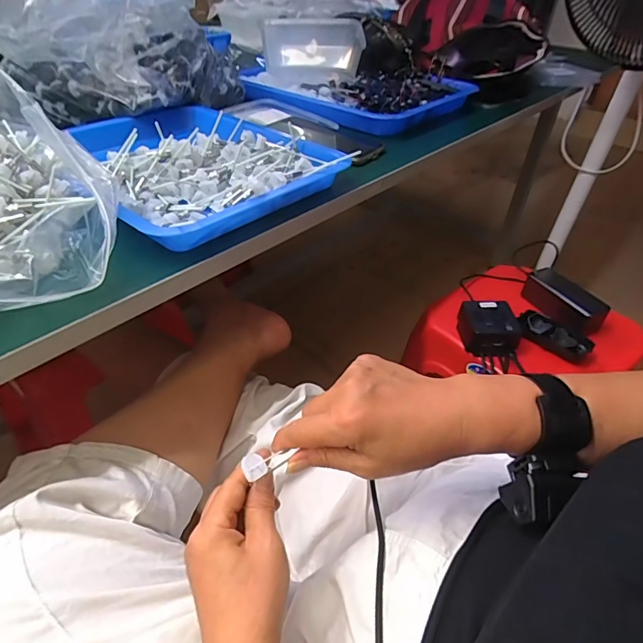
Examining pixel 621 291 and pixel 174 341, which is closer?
pixel 174 341

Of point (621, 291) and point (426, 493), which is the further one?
point (621, 291)

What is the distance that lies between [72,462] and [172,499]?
0.302 feet

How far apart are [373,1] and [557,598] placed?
1224 mm

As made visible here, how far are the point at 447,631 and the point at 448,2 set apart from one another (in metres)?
0.940

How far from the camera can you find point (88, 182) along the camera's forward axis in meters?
0.357

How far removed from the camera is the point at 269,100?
719 millimetres

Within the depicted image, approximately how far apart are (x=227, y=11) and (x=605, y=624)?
1.333 m

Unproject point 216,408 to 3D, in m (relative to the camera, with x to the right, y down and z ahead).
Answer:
(-0.118, 0.098, 0.490)

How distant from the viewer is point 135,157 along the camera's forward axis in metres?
0.483

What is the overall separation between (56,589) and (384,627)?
0.745ft

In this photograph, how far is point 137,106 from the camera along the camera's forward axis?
589 millimetres

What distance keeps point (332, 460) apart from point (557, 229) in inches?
35.07

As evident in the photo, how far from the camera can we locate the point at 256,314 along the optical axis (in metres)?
0.602

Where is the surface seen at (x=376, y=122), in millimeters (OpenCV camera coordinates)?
(78, -286, 630)

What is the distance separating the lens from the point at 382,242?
1626 mm

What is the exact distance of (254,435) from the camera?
1.605ft

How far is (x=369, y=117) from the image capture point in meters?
0.628

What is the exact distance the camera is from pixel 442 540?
13.19 inches

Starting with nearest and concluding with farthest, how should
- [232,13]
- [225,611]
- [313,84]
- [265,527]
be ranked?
1. [225,611]
2. [265,527]
3. [313,84]
4. [232,13]

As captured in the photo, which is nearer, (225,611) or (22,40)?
(225,611)

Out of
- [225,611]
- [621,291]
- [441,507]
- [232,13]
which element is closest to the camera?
[225,611]

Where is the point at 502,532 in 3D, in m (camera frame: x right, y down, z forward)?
(0.126, 0.148, 0.305)
